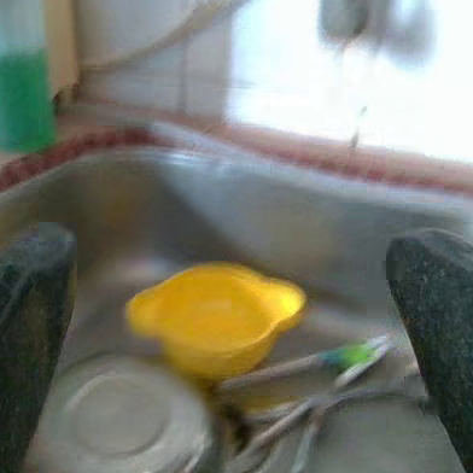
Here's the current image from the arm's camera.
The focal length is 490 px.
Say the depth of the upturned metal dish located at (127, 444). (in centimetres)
The camera is 31.3 centimetres from the upturned metal dish located at (127, 444).
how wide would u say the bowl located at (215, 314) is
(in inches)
About 4.0 inches, judging by the image.
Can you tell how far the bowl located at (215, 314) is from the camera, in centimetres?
About 39.1 centimetres from the camera.
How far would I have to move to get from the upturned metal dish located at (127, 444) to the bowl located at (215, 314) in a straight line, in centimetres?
~12.0 centimetres
